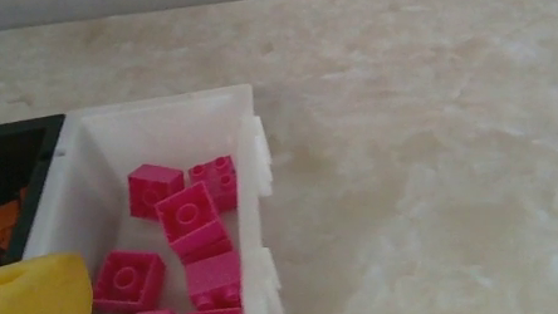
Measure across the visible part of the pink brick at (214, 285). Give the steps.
Physical size ≈ 2.8 cm
Edges: (211, 258), (217, 308)
Size in the image = √((217 − 211)² + (308 − 258)²) = 50 px
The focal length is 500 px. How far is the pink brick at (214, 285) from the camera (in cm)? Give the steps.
Distance from the camera = focal length × physical size / size in the image = 500 × 2.8 / 50 = 28.0 cm
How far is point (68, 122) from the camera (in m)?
0.310
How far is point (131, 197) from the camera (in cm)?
33.3
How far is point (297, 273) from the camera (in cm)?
31.2
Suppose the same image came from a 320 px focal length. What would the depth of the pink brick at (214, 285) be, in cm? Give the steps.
Distance from the camera = focal length × physical size / size in the image = 320 × 2.8 / 50 = 17.9 cm
